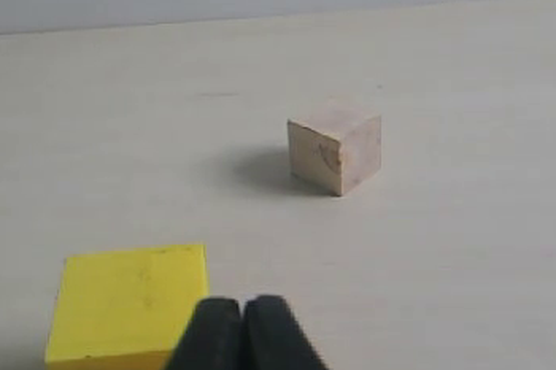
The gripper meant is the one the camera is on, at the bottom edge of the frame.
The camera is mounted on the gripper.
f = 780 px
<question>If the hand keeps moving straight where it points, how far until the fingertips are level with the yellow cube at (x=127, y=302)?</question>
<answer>Roughly 168 millimeters.</answer>
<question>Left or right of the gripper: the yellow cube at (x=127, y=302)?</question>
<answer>Left.</answer>
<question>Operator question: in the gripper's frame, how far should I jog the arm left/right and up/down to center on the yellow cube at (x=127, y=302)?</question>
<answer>41 millimeters to the left; 96 millimeters down.</answer>
